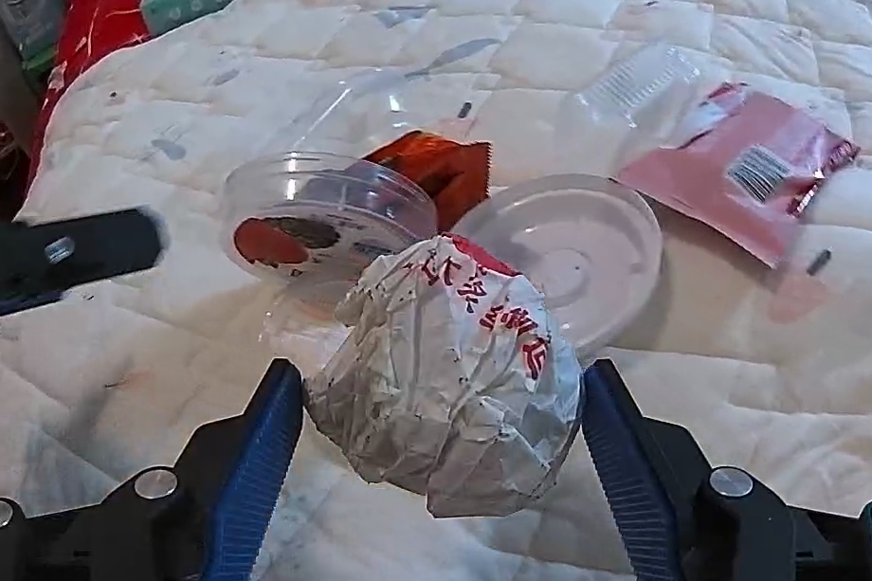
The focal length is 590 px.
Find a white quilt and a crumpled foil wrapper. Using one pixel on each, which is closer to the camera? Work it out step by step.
White quilt: at (772, 338), depth ≈ 18.6 cm
Crumpled foil wrapper: at (449, 386), depth ≈ 10.4 cm
Comparison: 10.4 < 18.6
Closer to the camera: crumpled foil wrapper
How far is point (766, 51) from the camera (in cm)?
33.7
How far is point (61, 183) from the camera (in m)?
0.383
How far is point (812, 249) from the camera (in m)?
0.198
